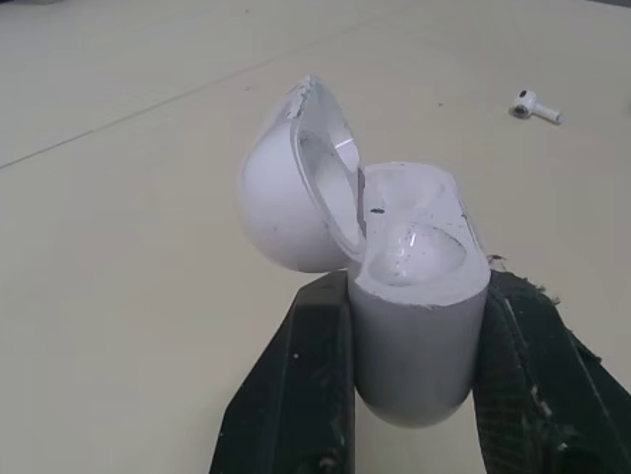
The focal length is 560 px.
Q: Is the case at (415, 316) more remote from the camera than the point at (426, 24)?
A: nope
Q: Camera distance of the point at (316, 207)? (in m)
A: 0.082 m
Q: Need to know the nearer one: the point at (408, 234) or the point at (74, 133).
A: the point at (408, 234)
Q: distance from the case at (415, 316) to the point at (341, 297)? (in m)
A: 0.012 m
Q: Depth reading at the point at (319, 249)? (in m)
A: 0.084 m
Q: Guess how far the point at (470, 381) is from the lens. (in m)
A: 0.084 m
Q: How far away does the point at (341, 297) sit from the point where this was shot? (in m)
A: 0.080 m
